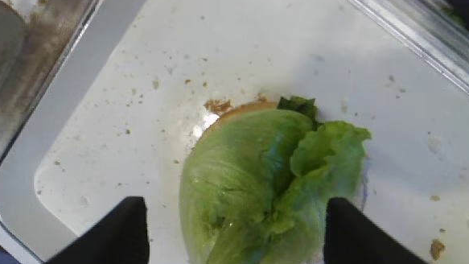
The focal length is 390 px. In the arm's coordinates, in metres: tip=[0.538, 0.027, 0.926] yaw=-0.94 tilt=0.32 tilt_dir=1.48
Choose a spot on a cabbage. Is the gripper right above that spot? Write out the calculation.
Cabbage: at (262, 175)
Where the gripper would land: (265, 175)
Error right in the image ≈ -0.001 m
Error up in the image ≈ 0.000 m
Image right, in the arm's axes = (cos(yaw), sin(yaw)) = (cos(-0.94), sin(-0.94)) = (0.590, -0.808)
Image up, in the arm's axes = (-sin(yaw), cos(yaw)) = (0.808, 0.590)
Move = error right × image right + error up × image up = -0.001 × (0.590, -0.808) + 0.000 × (0.808, 0.590) = (-0.001, 0.001) m
Goal = tip + move = (0.538, 0.027) + (-0.001, 0.001) = (0.537, 0.028) m
Length of the move = √((-0.001)² + 0.001²) = 0.001 m
Lined up (within 0.02 m)? 0.001 < 0.02, so yes
